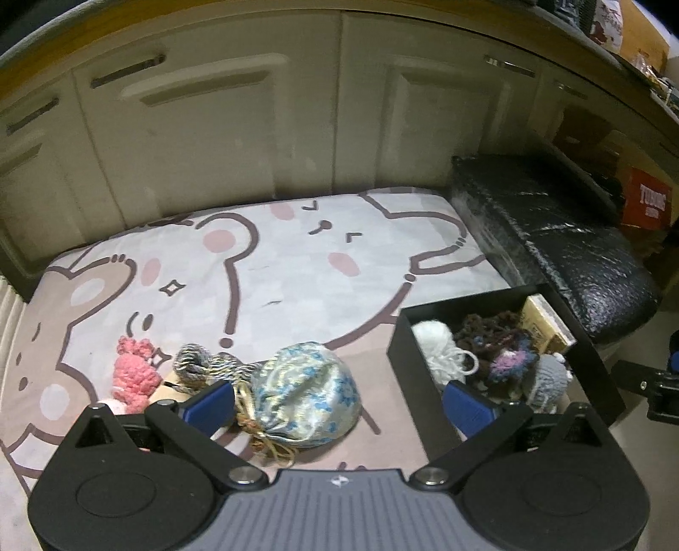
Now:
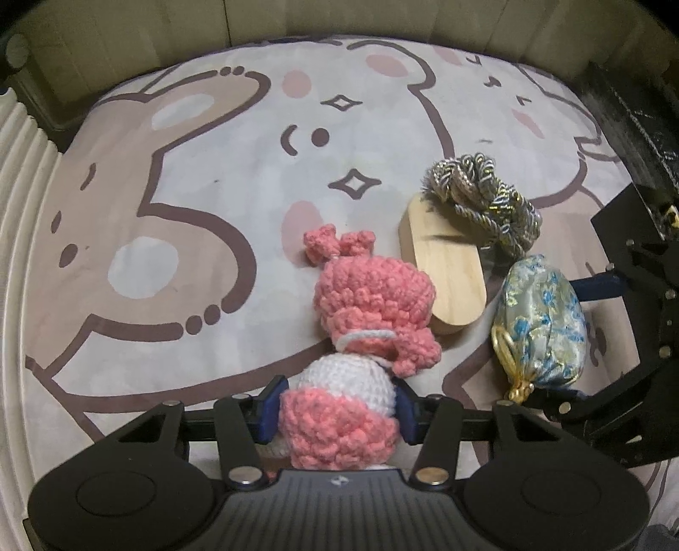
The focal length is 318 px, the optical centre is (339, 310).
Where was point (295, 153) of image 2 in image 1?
[131, 335]
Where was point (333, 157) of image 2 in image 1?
[149, 339]
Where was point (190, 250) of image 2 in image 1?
[74, 397]
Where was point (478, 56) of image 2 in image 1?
[316, 200]
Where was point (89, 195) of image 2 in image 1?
[35, 346]
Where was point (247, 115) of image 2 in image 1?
[115, 302]
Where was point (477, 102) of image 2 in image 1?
[287, 259]
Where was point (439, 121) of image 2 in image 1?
[236, 293]
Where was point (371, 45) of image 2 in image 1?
[214, 221]
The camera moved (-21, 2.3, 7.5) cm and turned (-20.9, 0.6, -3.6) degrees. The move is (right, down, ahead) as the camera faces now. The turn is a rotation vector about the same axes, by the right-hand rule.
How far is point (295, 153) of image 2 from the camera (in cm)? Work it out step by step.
Same point in image 1: (131, 335)
Lens distortion: too large to triangulate
Estimated depth ≈ 22.2 cm
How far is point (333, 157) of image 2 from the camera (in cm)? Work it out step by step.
Same point in image 1: (149, 339)
Lens distortion: too large to triangulate
Estimated depth ≈ 22.3 cm
